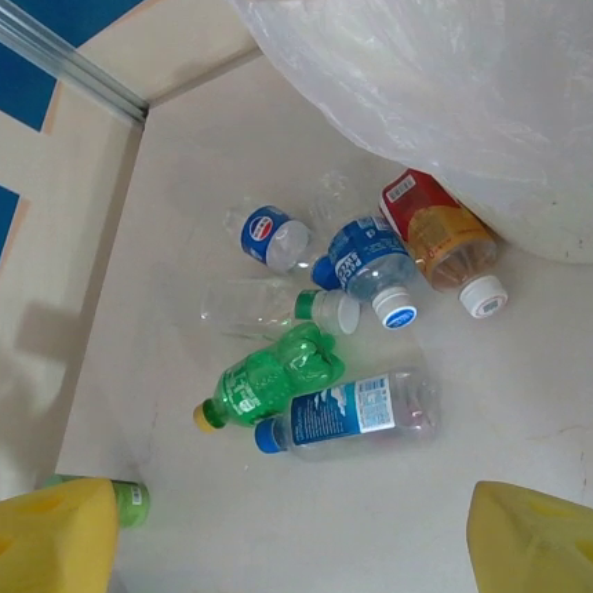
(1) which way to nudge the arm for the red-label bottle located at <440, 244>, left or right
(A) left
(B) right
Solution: B
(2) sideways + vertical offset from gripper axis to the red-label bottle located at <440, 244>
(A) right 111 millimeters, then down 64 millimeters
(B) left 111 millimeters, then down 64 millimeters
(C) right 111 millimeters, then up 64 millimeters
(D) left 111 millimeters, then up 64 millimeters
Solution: A
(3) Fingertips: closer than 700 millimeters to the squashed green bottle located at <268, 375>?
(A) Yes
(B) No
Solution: A
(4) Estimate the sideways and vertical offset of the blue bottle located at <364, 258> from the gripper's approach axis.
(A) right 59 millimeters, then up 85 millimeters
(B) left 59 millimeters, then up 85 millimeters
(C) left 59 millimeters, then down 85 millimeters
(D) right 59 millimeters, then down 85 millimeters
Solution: D
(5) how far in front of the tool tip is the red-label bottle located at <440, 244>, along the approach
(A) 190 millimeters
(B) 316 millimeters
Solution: B
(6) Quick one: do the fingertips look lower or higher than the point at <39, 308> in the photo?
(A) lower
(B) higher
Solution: A
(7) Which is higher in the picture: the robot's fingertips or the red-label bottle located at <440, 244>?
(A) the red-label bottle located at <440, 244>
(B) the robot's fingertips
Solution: A
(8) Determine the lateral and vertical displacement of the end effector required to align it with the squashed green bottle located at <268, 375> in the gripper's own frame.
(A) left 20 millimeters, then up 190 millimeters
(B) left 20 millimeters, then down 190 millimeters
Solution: B
